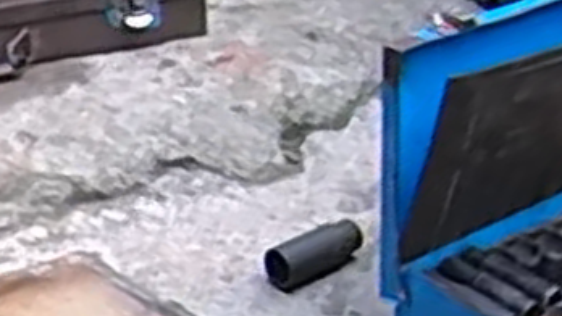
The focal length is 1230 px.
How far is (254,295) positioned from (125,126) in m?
0.172

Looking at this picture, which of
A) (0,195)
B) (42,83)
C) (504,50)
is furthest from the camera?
(42,83)

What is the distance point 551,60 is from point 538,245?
14.3 cm

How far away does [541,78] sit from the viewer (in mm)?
663

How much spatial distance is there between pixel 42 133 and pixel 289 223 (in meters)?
0.171

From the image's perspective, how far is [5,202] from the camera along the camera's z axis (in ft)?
2.489

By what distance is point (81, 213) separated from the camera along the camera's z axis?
2.582 feet

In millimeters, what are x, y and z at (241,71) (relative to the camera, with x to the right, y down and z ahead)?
(-29, -64, 923)

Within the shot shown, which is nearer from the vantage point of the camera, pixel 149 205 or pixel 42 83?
pixel 149 205

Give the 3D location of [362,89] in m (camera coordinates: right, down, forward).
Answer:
(0.065, -0.055, 0.988)

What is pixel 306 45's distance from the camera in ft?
3.297

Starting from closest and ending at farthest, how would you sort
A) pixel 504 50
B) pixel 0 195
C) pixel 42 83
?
pixel 504 50 < pixel 0 195 < pixel 42 83

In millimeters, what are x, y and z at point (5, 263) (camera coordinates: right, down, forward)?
(-164, 63, 743)

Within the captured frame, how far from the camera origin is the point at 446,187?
0.678 m

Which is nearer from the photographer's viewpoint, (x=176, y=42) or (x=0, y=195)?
(x=0, y=195)

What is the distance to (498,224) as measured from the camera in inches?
28.85

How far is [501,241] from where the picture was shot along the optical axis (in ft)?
2.422

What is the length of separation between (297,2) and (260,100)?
0.239 m

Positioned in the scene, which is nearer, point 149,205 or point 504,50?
point 504,50

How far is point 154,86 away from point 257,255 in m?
0.189

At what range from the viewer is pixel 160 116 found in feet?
2.784

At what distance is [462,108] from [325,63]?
36.0cm

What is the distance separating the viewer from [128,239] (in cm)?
77.8
